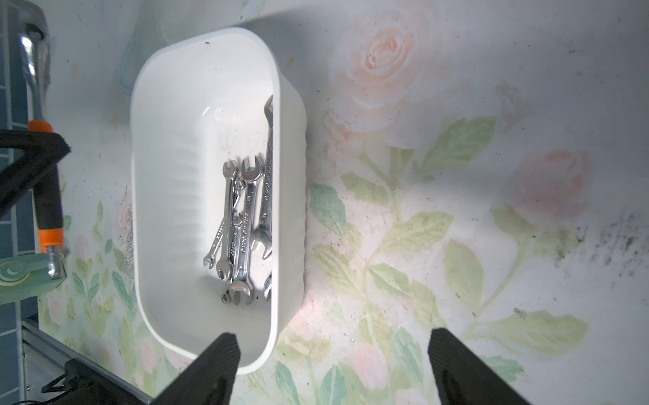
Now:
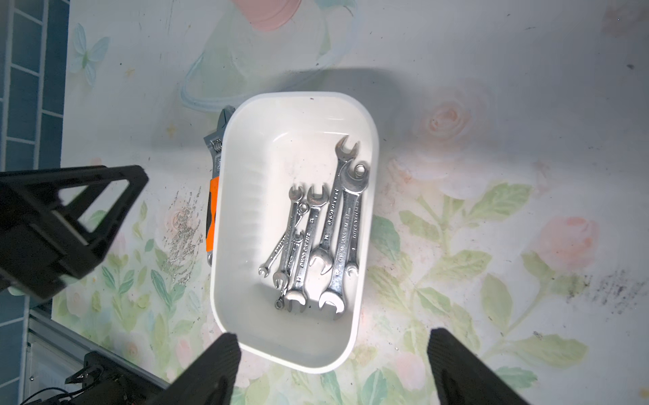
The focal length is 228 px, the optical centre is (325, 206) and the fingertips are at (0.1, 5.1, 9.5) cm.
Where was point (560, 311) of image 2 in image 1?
[547, 278]
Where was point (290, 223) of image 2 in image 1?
[228, 204]
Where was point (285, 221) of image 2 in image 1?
[222, 203]
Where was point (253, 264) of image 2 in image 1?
[197, 255]
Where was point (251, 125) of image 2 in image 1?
[164, 93]
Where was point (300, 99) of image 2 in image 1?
[197, 47]
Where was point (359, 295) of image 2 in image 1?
[275, 275]
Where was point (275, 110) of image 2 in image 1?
[183, 69]
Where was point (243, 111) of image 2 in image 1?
[146, 74]
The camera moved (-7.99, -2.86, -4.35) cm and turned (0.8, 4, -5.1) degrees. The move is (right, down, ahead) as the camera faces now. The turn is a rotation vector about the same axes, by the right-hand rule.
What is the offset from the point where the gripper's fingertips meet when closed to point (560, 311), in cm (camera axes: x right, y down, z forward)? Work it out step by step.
Same point in image 1: (547, 278)
Lens distortion: small
Corrected for the turn = (547, 278) rotated by (-0.8, -4, 5.1) degrees = (512, 295)
Parallax in x = 512 - 560 = -48 px
Pixels from centre = 512 - 325 = 187 px
Depth = (focal length × move right - pixels from centre × move ahead) / parallax = (228 × (-7.99) - 187 × (-4.35)) / (-48) = (-1821.72 - (-813.45)) / (-48) = -1008.27 / (-48) = 21.0 cm
Right of the camera ≈ 21.8 cm
Down from the camera ≈ 9.0 cm
Offset = (right, down, depth) - fingertips = (21.8, 9.0, 21.0) - (0.1, 5.1, 9.5) = (21.7, 3.9, 11.5) cm
If I closed now, would that point be between the fingertips? no
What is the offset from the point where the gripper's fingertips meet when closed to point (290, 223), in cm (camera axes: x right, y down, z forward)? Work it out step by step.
Same point in image 1: (228, 204)
Lens distortion: small
Corrected for the turn = (228, 204) rotated by (-0.8, -4, 5.1) degrees = (209, 198)
Parallax in x = 209 - 290 = -81 px
Pixels from centre = 209 - 325 = -116 px
Depth = (focal length × move right - pixels from centre × move ahead) / parallax = (228 × (-7.99) - (-116) × (-4.35)) / (-81) = (-1821.72 - 504.6) / (-81) = -2326.32 / (-81) = 28.7 cm
Right of the camera ≈ -4.3 cm
Down from the camera ≈ 2.0 cm
Offset = (right, down, depth) - fingertips = (-4.3, 2.0, 28.7) - (0.1, 5.1, 9.5) = (-4.4, -3.1, 19.2) cm
If I closed now, would that point be between the fingertips? no
